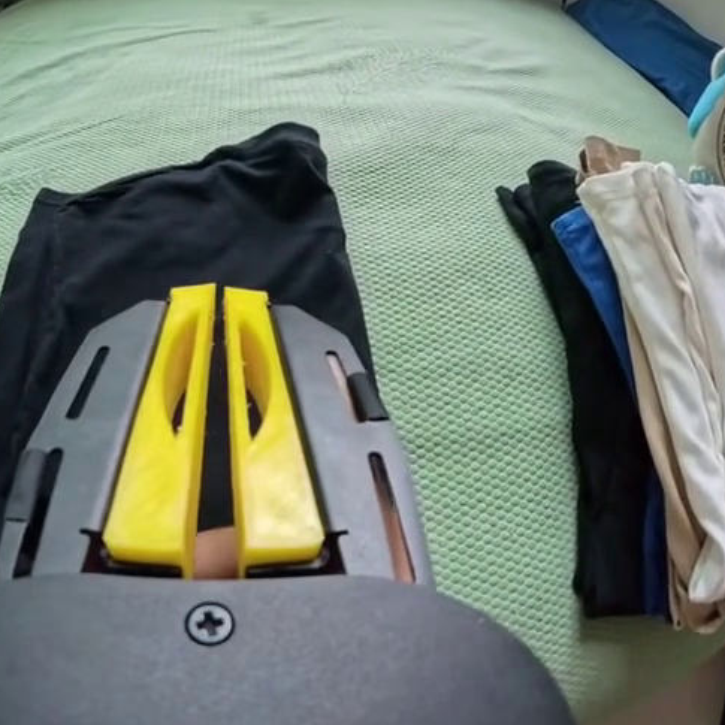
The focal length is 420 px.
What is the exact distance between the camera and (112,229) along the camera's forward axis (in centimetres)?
31.9

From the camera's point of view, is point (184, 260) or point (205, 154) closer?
point (184, 260)

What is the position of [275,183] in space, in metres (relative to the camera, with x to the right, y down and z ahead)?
(-0.077, -0.172, 0.372)

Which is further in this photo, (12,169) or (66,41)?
(66,41)

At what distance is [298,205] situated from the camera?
373 millimetres

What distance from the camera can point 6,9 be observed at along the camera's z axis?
2.170 feet

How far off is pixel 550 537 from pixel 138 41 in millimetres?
983

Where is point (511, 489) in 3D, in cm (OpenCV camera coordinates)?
(11.9, 9.7, 31.9)

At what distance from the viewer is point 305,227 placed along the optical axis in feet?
1.190

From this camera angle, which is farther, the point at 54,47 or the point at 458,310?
the point at 54,47

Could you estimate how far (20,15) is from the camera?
0.642 meters

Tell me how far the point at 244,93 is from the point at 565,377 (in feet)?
1.761

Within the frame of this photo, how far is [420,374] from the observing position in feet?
1.135

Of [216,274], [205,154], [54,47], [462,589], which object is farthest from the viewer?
[54,47]

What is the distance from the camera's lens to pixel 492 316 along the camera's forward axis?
384mm

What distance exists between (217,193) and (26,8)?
1.253 meters

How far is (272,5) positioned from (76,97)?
1.952 ft

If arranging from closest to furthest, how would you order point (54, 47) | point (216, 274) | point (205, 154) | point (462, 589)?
point (462, 589), point (216, 274), point (205, 154), point (54, 47)

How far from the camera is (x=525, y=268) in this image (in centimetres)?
41.7

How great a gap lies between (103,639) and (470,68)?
0.892m

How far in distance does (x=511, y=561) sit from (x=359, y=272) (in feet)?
0.880

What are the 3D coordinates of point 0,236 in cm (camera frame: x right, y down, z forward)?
(-37.3, -12.8, 31.0)

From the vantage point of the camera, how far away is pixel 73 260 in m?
0.295
